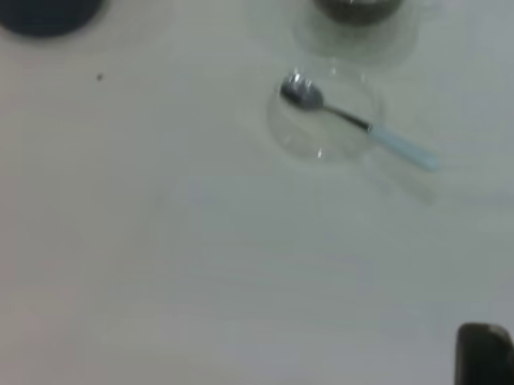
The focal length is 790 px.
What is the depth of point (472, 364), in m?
0.109
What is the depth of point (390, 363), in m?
0.479
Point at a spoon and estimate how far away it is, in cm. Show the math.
Pixel: (299, 90)
Edge pixels: (282, 80), (431, 170)
Size in pixels = √((431 − 282)² + (170 − 80)²) = 174 px
True size ≈ 13.1 cm
Distance = focal length × true size ÷ size in pixels = 790 × 13.1 ÷ 174 = 59.5 cm
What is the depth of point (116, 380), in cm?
46.2
